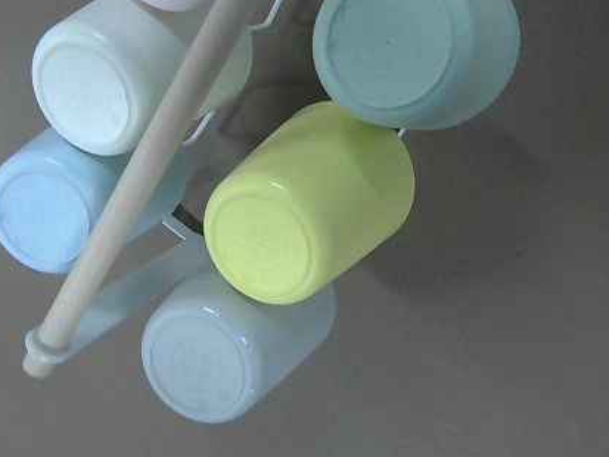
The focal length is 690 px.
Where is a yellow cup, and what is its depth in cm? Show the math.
Pixel: (323, 192)
Edge pixels: (262, 145), (355, 261)
Size in pixels = √((355 - 262)² + (261 - 145)²) = 149 px
Actual size ≈ 6.1 cm
Distance = focal length · actual size / size in pixels = 690 · 6.1 / 149 = 28.2 cm
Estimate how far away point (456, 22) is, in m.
0.225
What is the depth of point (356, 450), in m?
0.453
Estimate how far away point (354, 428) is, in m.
0.450
